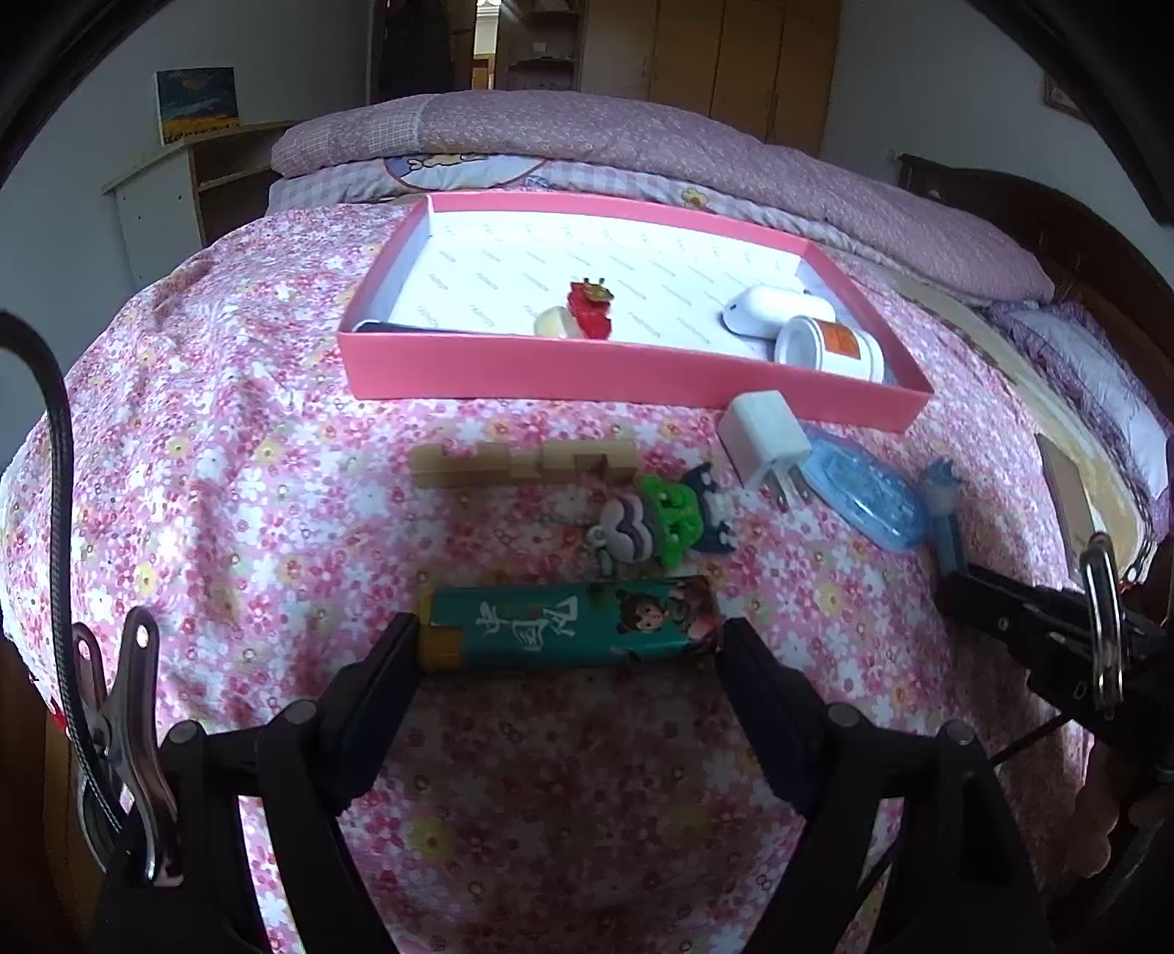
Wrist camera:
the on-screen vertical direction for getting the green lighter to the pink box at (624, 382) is up
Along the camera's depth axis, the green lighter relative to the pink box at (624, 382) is closer.
